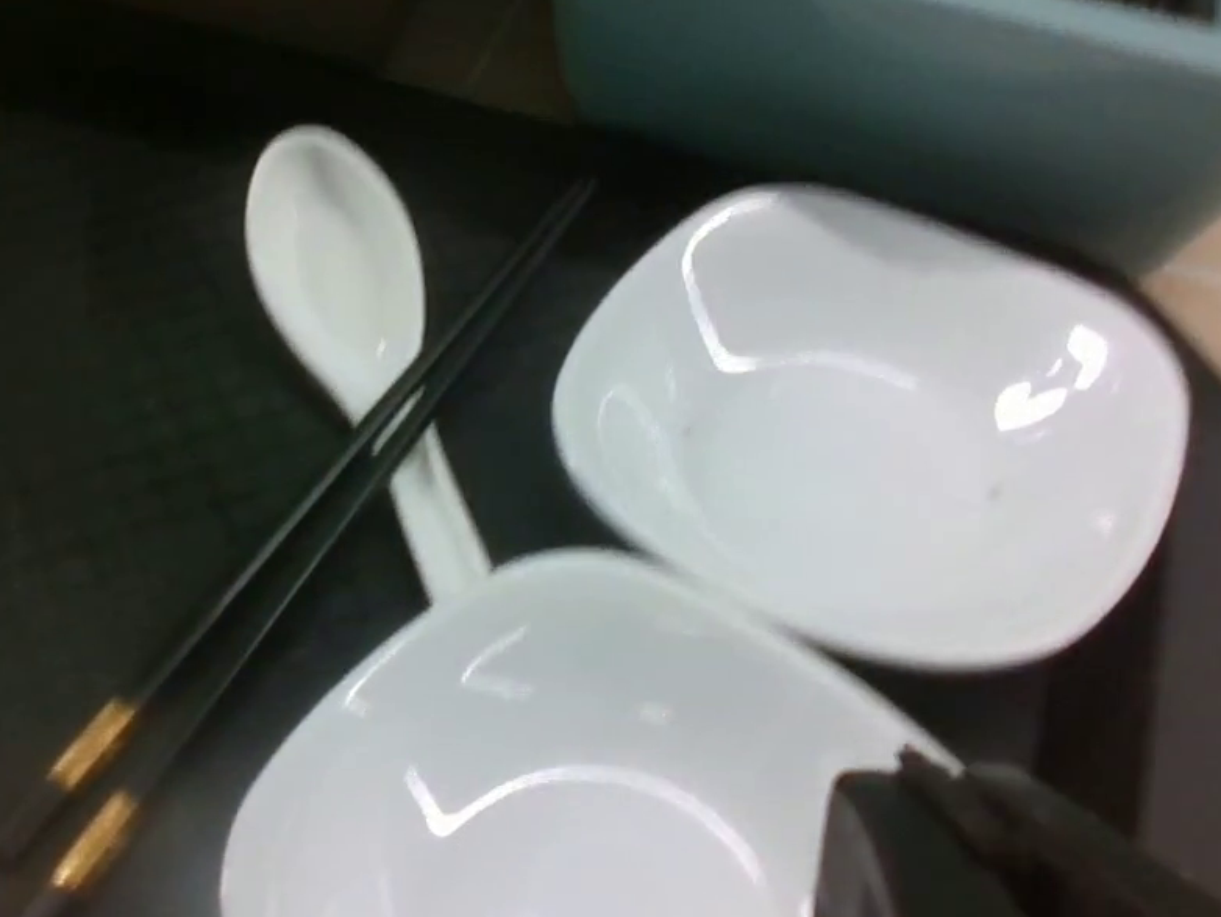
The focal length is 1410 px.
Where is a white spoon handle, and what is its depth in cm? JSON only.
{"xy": [439, 530], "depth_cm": 34.0}
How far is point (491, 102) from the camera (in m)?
0.436
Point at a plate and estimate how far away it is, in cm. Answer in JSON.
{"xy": [870, 413], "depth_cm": 36.4}
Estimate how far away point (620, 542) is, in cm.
34.3
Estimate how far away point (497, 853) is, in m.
0.287
